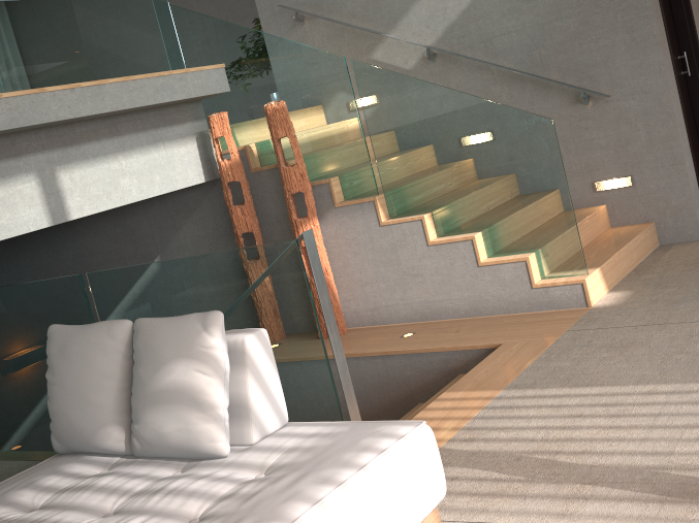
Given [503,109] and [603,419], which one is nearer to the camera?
[603,419]

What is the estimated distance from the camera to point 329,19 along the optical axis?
7.32 metres

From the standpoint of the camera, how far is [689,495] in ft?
9.43

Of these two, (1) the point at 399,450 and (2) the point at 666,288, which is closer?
(1) the point at 399,450

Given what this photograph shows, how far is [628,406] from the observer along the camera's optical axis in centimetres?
369

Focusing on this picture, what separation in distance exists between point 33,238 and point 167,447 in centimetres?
527

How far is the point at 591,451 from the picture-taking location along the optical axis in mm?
3381

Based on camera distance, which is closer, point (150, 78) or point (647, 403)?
point (647, 403)

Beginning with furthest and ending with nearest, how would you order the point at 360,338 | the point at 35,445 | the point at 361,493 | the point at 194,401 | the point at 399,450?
the point at 360,338 > the point at 35,445 > the point at 194,401 > the point at 399,450 > the point at 361,493

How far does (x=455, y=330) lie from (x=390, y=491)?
2.77 m

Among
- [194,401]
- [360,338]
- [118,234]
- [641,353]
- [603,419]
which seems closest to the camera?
[194,401]

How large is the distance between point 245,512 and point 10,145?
3.41 m

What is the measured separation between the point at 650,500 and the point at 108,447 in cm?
194

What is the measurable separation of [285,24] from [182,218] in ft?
6.44

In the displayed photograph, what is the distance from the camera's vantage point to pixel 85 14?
568 centimetres

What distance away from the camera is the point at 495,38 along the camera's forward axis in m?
6.64

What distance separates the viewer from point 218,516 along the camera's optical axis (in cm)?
267

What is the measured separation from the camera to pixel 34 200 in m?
5.38

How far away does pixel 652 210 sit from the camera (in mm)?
6335

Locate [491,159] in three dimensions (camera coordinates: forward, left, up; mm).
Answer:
(5460, -863, 618)

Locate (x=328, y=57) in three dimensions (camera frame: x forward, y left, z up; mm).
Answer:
(5919, 136, 1339)

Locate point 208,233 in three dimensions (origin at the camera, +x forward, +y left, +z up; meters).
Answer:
(6.84, 1.05, 0.21)

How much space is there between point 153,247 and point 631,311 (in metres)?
3.82
